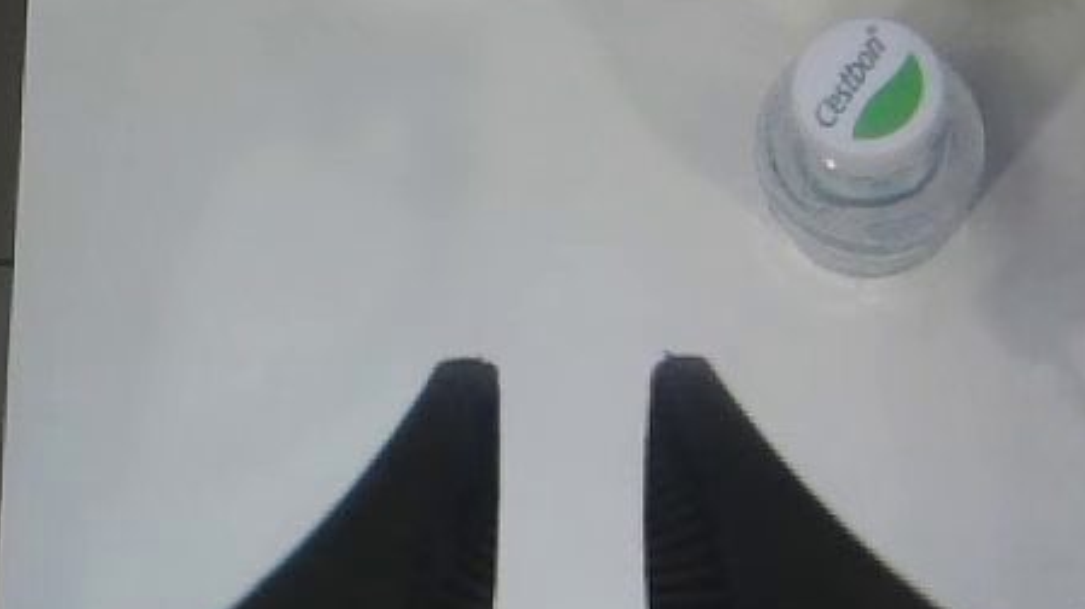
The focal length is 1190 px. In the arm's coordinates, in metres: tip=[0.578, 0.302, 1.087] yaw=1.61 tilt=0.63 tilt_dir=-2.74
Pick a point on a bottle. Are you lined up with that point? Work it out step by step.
Bottle: pixel (871, 136)
Where the gripper would land if lowered vertically: (782, 414)
Gap right in the picture: about 0.032 m
Gap up in the picture: about 0.060 m
Picture right, in the arm's axes = (cos(yaw), sin(yaw)) = (cos(1.61), sin(1.61)) = (-0.039, 0.999)
Picture up, in the arm's axes = (-sin(yaw), cos(yaw)) = (-0.999, -0.039)
Move = gap right * picture right + gap up * picture up = 0.032 * (-0.039, 0.999) + 0.060 * (-0.999, -0.039) = (-0.061, 0.030) m
Target = tip + move = (0.578, 0.302) + (-0.061, 0.030) = (0.517, 0.332) m
Length of the move = sqrt((-0.061)^2 + 0.030^2) = 0.068 m
Lined up (within 0.02 m)? 0.068 >= 0.02, so no
